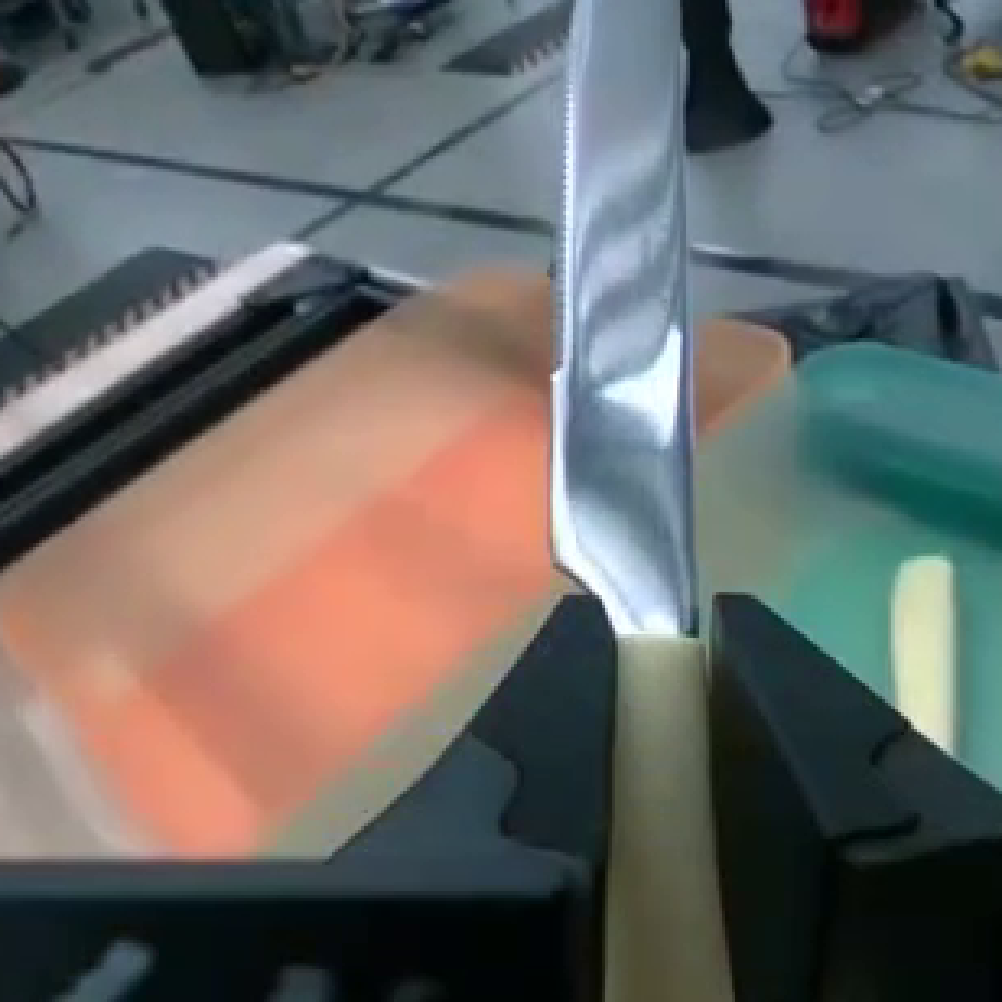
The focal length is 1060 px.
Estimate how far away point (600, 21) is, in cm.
12.0
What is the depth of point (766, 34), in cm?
334.2
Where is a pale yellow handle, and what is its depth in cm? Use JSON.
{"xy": [665, 928], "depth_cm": 8.9}
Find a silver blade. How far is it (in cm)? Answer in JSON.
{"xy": [622, 278], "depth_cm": 10.9}
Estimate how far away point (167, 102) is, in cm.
461.8
